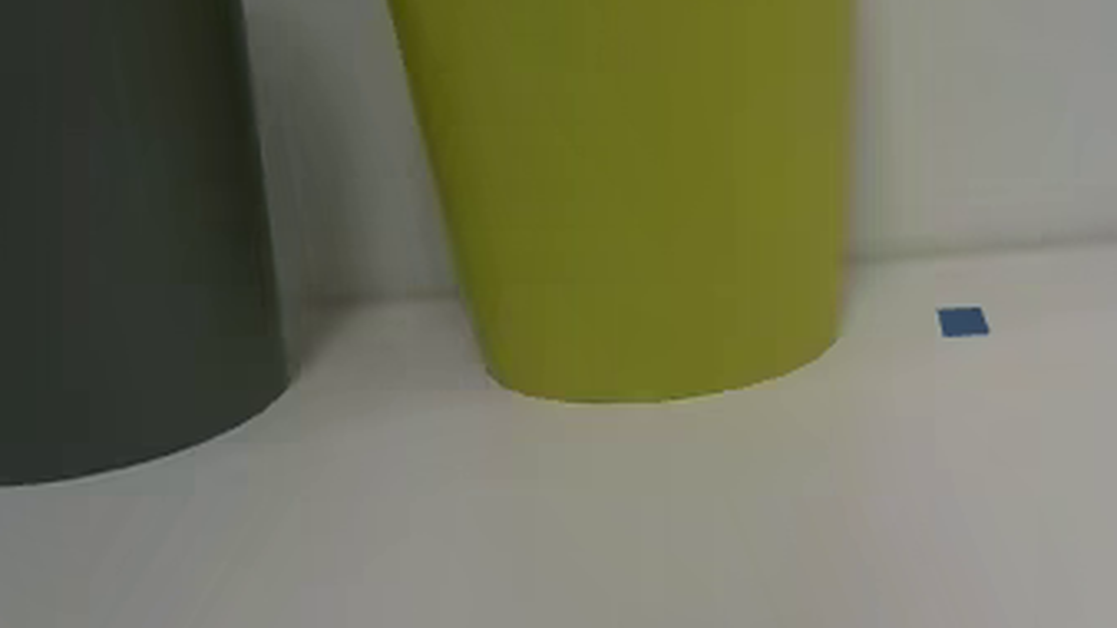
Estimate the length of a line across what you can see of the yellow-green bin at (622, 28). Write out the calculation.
Real span ≈ 16.7 cm
Edges: (414, 94), (851, 25)
Span in pixels = sqrt((851 - 414)^2 + (94 - 25)^2) = 442 px
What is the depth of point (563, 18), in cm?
43.7
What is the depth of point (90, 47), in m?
0.44
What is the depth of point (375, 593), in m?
0.38
